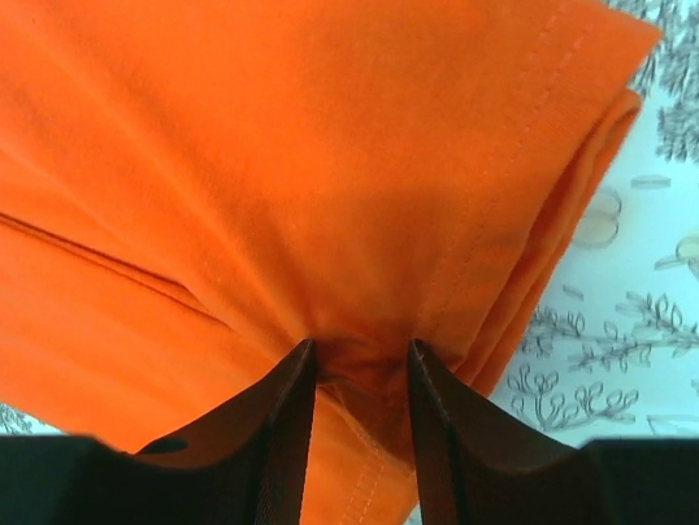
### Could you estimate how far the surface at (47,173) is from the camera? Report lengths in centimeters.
approx. 16.1 cm

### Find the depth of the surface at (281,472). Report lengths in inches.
approx. 3.4 in

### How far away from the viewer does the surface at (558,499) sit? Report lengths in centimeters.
approx. 4.0 cm

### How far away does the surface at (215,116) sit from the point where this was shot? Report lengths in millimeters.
approx. 139 mm

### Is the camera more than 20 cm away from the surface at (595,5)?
no

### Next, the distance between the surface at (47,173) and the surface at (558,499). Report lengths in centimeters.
approx. 17.1 cm

